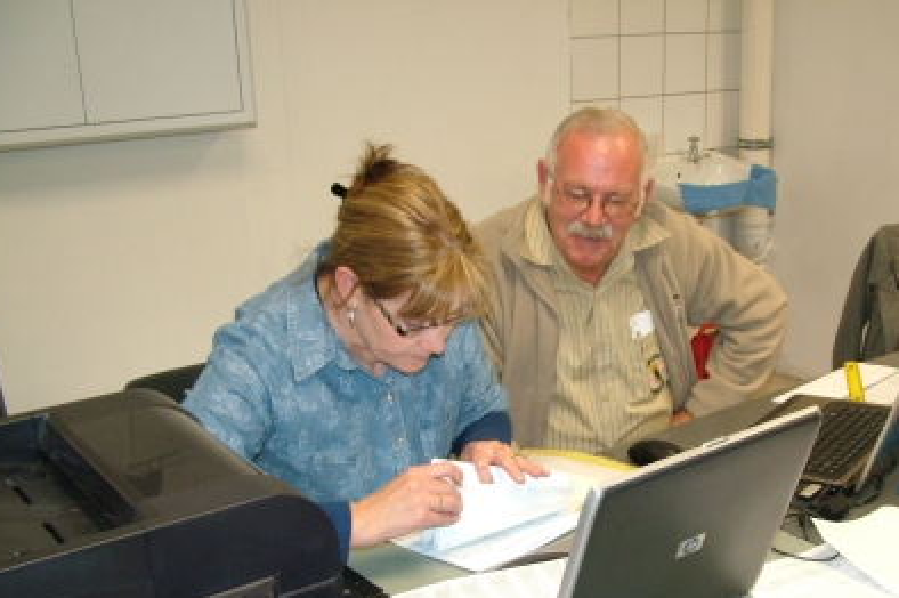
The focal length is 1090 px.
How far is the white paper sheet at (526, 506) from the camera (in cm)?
159.1
